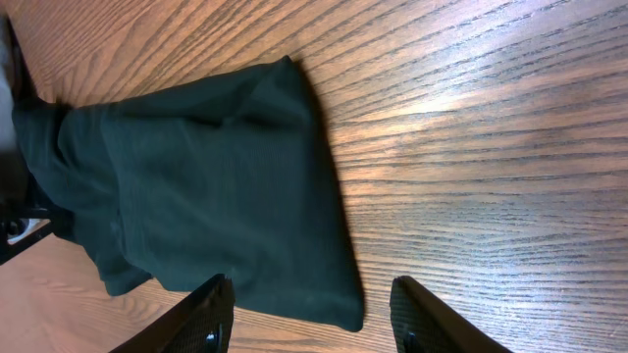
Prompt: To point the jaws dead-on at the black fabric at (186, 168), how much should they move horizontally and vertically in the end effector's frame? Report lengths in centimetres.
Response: 9.1 cm left, 2.0 cm down

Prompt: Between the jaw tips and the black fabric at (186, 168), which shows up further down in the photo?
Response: the jaw tips

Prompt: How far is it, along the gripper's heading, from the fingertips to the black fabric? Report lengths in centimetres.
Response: around 14.0 cm

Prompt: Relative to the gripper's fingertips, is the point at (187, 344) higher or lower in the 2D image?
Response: lower

